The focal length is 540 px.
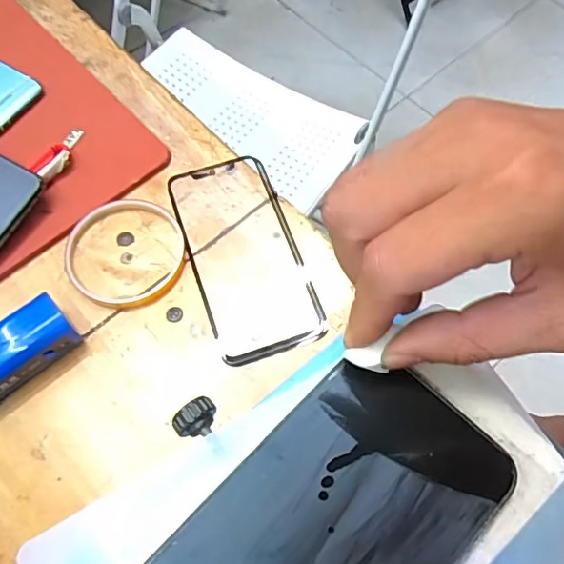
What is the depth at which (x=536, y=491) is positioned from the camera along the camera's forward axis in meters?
0.20

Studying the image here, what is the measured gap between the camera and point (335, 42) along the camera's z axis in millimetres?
1400

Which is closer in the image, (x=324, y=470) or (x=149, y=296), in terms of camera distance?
(x=324, y=470)

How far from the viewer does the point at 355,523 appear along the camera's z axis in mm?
189

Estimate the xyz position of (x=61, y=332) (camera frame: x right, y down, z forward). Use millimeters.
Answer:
(-134, 31, 329)

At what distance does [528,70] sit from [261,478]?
150.7cm

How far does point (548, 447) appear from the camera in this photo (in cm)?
20.5

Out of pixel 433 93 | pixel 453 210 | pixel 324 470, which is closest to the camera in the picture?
pixel 453 210

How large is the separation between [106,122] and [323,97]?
3.403 ft

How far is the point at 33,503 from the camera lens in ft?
1.03

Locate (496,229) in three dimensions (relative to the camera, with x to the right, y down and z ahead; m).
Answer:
(0.060, -0.015, 0.151)

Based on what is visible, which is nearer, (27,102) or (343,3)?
(27,102)

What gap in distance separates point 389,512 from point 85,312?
25.2cm

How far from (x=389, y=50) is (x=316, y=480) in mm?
1394

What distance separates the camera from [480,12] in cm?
150.7

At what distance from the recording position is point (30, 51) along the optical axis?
1.473 ft

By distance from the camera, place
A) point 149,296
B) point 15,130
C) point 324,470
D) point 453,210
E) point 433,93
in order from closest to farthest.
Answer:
point 453,210 < point 324,470 < point 149,296 < point 15,130 < point 433,93

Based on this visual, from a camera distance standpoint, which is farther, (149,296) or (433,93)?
(433,93)

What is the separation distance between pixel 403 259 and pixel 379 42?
140.0 centimetres

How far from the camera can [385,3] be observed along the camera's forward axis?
1459mm

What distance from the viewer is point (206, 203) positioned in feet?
1.33

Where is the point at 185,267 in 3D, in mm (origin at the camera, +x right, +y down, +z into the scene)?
(-68, -10, 384)

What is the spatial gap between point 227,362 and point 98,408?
3.34 inches
